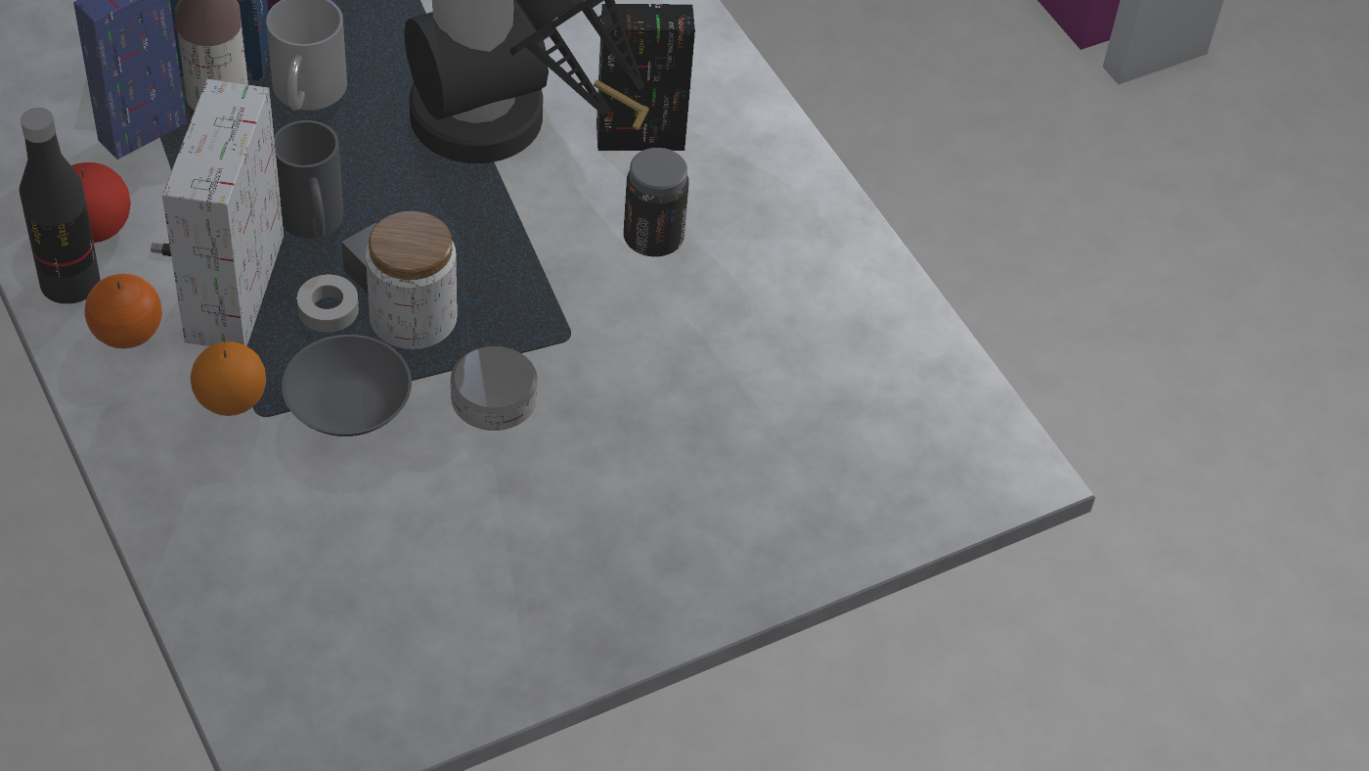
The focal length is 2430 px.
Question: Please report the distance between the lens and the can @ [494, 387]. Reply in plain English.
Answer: Depth: 2.4 meters.

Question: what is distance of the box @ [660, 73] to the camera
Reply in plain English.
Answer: Somewhere near 2.5 meters.

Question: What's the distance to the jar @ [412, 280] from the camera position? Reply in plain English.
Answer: Estimated at 2.3 meters.

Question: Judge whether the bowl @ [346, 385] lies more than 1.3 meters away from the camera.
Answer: yep

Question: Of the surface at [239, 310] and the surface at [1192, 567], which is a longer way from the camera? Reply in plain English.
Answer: The surface at [1192, 567] is the more distant one.

